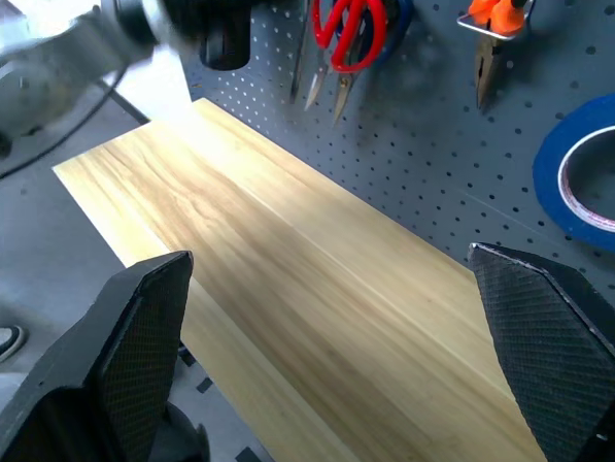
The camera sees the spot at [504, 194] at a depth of 40 centimeters.
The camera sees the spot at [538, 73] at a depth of 30 centimeters.
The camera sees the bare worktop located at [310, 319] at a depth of 44 centimeters.
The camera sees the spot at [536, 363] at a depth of 8 centimeters.
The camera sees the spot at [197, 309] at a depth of 45 centimeters.
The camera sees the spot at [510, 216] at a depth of 41 centimeters.
